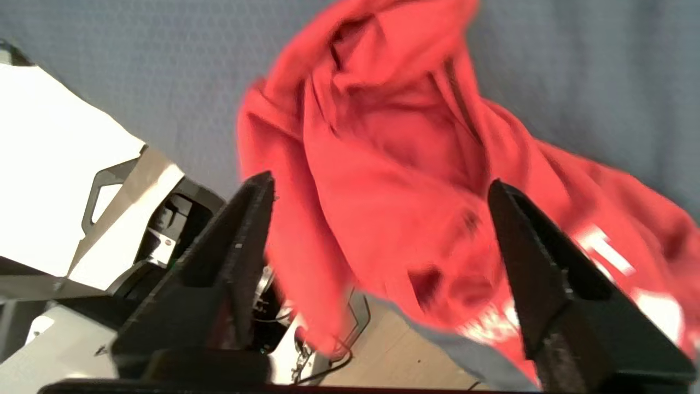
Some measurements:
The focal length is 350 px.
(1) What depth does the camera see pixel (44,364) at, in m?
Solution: 0.316 m
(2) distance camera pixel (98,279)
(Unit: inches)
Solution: 28.1 in
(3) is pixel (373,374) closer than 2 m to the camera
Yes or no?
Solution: Yes
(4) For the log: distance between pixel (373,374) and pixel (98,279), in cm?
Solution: 66.9 cm
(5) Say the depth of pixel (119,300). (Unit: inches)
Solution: 16.5 in
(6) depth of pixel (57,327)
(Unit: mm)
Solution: 350 mm
